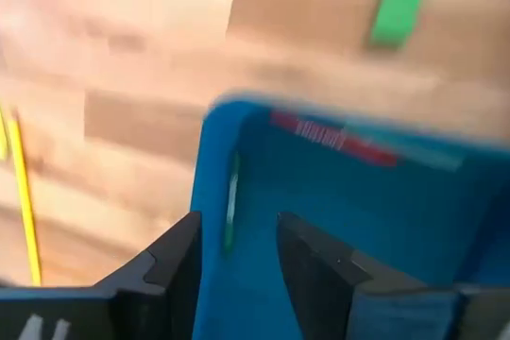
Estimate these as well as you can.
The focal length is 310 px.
Gripper-to-red crayon alignment offset, please.
Answer: 69 mm right and 4 mm up.
how much further does the gripper need to advance to be level with the red crayon
Answer: 105 mm.
How far apart sideways are the gripper tips and the small green block, and in what direction?
Answer: 98 mm right.
What's the gripper-frame vertical offset between the gripper's line and the small green block?
Answer: 75 mm up.
How much reach is still needed along the approach axis to get level with the small green block?
Answer: 104 mm.
what's the forward distance to the thin green stick from the fingertips along the gripper's axis
Answer: 116 mm.
